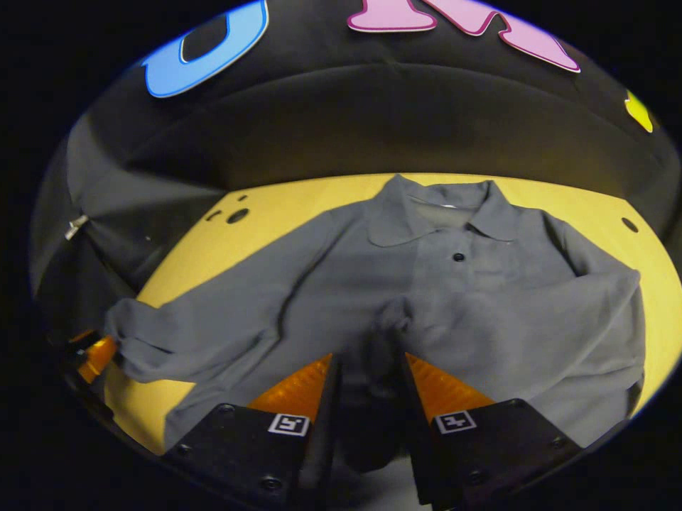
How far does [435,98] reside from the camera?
246mm

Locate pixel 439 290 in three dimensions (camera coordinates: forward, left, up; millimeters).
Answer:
(212, -99, -40)

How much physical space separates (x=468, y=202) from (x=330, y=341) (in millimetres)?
295

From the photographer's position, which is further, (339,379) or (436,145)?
(436,145)

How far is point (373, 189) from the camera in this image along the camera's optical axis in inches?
15.44

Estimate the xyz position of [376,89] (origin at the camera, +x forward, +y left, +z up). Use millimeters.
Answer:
(254, -46, 287)

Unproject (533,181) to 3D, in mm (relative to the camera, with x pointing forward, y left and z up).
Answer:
(333, -409, 189)

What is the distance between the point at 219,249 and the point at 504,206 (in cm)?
48.1

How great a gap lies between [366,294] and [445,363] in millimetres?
112

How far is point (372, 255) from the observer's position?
27.3 cm

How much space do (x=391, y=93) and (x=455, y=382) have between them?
1.292ft

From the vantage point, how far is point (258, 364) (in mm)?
189

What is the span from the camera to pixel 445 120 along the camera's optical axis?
0.281m

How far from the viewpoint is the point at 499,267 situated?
0.702 feet

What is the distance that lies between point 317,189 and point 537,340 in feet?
1.445

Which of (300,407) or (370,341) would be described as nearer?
(300,407)

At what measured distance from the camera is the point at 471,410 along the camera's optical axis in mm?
56

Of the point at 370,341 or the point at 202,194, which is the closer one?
the point at 370,341

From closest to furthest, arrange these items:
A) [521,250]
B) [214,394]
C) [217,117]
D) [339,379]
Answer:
[339,379] → [214,394] → [521,250] → [217,117]

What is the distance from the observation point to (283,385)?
0.097 metres

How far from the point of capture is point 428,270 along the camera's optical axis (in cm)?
23.7

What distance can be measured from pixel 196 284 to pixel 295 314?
0.694 ft

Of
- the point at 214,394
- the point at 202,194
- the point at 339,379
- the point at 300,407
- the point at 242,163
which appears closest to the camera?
the point at 300,407
